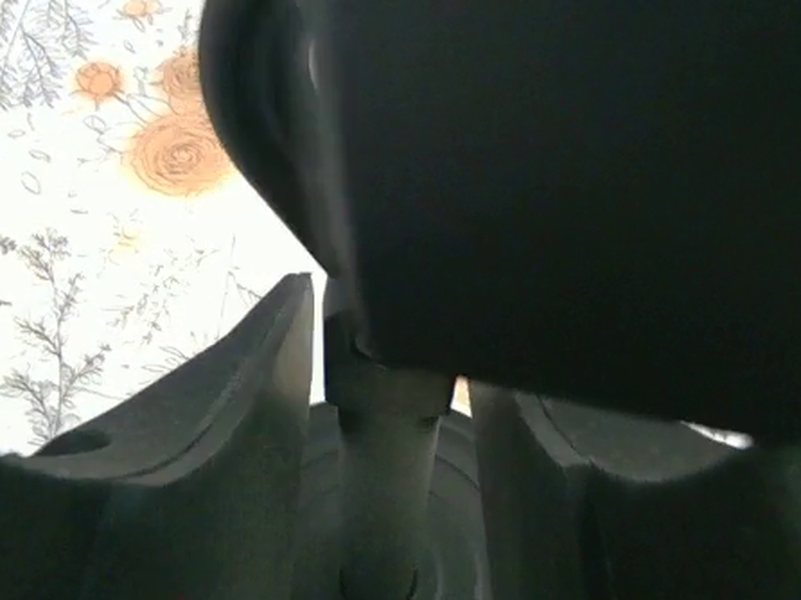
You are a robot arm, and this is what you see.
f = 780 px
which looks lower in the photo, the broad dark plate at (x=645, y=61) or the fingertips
the fingertips
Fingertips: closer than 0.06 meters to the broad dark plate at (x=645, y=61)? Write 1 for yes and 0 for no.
0
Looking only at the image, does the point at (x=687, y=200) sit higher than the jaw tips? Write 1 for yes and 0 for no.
1
